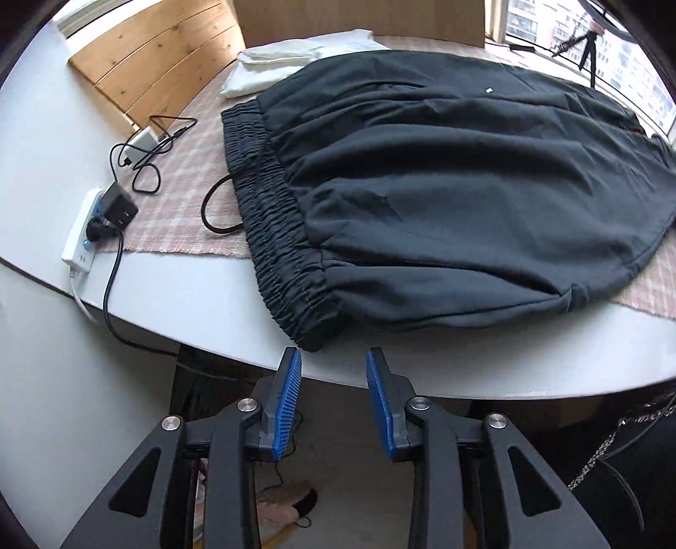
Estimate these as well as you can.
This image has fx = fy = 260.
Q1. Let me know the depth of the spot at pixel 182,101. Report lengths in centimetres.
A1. About 33.7 cm.

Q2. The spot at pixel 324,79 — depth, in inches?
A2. That's 8.4 in.

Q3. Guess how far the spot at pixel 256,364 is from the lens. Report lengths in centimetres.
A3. The depth is 16.7 cm.

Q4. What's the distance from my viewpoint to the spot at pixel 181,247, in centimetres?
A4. Estimated at 21.4 cm.

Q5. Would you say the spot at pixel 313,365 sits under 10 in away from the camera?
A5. yes

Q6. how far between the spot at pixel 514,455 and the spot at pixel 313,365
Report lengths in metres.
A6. Roughly 0.128 m in a straight line.

